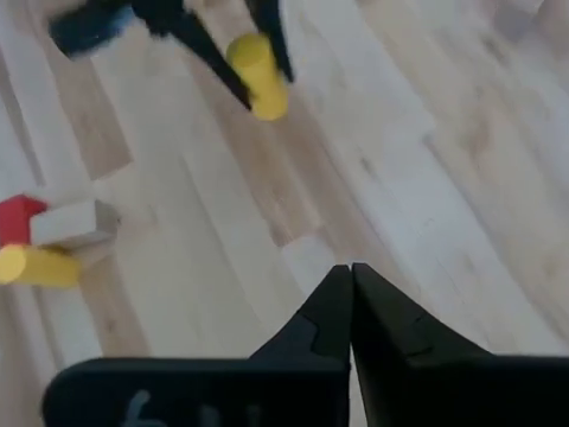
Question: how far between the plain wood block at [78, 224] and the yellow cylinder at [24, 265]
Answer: 5.2 cm

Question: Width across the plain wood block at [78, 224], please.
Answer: 3.9 cm

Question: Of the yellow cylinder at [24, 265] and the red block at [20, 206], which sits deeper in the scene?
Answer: the red block

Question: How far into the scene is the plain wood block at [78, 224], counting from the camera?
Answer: 32.7 cm

